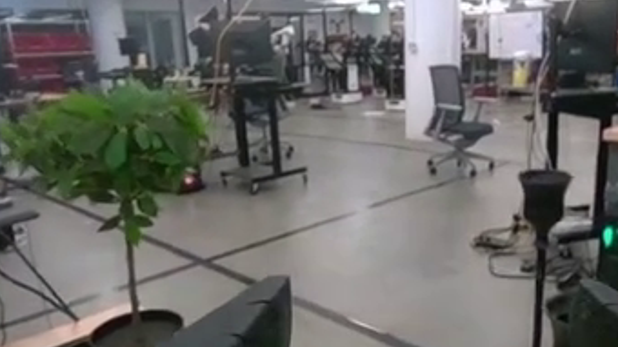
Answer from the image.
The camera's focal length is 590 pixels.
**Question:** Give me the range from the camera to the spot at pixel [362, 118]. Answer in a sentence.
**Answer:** The depth of the spot at pixel [362, 118] is 20.9 feet.

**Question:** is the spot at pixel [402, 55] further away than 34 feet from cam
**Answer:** Nope.

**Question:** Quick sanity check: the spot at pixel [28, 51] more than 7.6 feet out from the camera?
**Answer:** Yep.

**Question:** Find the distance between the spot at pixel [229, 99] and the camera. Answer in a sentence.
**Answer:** From where the picture was taken, the spot at pixel [229, 99] is about 17.4 feet away.

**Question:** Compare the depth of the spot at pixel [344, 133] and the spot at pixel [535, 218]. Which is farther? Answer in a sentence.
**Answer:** Out of the spot at pixel [344, 133] and the spot at pixel [535, 218], the one further from the camera is the spot at pixel [344, 133].

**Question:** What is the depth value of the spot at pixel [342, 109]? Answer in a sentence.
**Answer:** The range from the camera to the spot at pixel [342, 109] is 20.9 feet.

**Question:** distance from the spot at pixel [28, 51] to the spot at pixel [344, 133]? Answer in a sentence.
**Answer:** The spot at pixel [344, 133] lies at a distance from the spot at pixel [28, 51] of about 10.0 feet.

